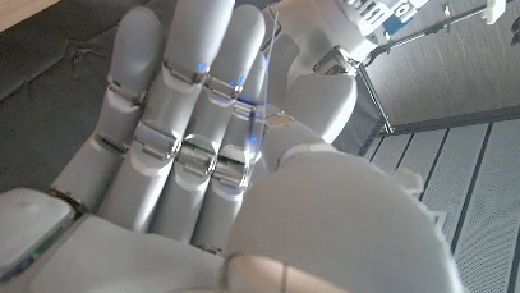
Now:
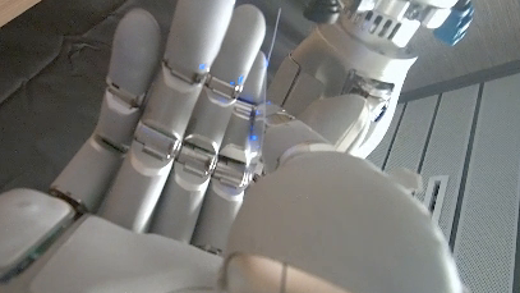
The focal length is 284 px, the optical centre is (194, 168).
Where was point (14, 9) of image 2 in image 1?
[23, 12]
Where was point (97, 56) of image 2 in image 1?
[100, 63]
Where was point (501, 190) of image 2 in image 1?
[498, 233]
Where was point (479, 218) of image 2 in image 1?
[473, 259]
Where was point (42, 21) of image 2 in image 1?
[50, 24]
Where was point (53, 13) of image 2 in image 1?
[61, 18]
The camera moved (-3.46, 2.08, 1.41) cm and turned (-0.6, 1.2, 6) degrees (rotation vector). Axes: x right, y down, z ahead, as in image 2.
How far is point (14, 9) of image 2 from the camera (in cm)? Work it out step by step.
Same point in image 1: (23, 12)
Lens distortion: small, but non-square pixels can throw off triangulation
Depth ≈ 47.4 cm
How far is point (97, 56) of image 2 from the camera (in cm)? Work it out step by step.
Same point in image 1: (100, 63)
Lens distortion: small, but non-square pixels can throw off triangulation
Depth ≈ 58.3 cm
